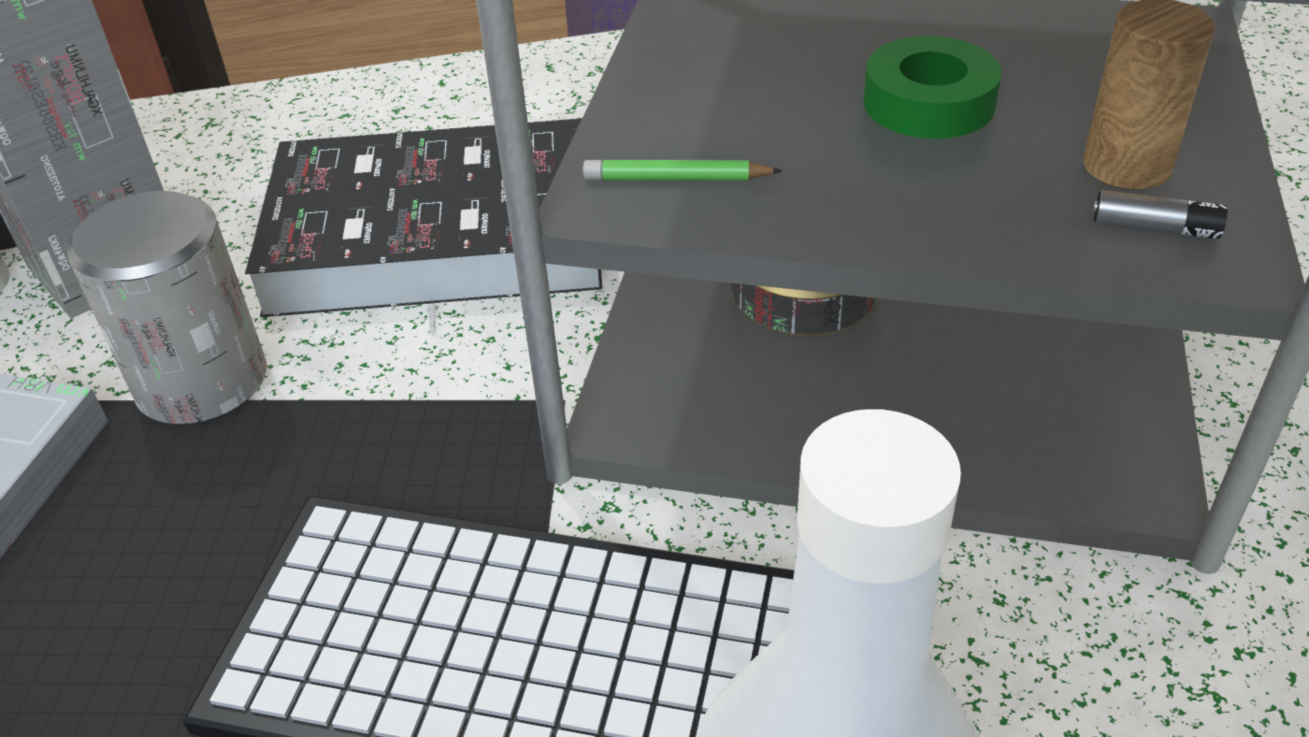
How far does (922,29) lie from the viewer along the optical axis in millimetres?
648

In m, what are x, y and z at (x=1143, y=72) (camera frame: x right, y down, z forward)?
(0.200, -0.121, 0.499)

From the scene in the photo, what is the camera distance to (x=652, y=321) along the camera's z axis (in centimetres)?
70.0

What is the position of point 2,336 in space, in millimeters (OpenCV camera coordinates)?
(-394, -19, 738)

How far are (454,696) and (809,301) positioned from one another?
0.282 meters

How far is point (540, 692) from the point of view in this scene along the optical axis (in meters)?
0.523

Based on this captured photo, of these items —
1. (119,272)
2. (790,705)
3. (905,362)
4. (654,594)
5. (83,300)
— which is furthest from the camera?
(83,300)

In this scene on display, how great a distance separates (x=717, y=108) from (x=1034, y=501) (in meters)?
0.246

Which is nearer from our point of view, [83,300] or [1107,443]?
[1107,443]

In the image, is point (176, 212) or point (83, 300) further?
point (83, 300)

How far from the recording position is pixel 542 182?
2.536 feet

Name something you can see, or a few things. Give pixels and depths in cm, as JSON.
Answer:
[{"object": "can", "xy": [169, 305], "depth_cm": 61.6}, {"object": "book", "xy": [397, 221], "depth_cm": 74.9}]

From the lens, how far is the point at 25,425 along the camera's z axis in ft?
2.102

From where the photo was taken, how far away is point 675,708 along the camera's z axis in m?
0.518

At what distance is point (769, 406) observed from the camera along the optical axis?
0.646 meters

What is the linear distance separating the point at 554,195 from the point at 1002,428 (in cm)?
26.1

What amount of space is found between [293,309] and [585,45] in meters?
0.359

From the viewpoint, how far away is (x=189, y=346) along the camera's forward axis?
636 mm
